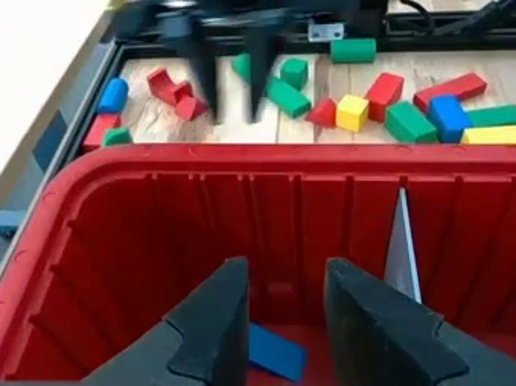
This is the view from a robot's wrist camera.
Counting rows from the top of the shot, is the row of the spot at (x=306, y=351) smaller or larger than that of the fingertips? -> larger
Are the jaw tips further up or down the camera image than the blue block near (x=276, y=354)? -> up
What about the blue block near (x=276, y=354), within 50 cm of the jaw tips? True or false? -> true
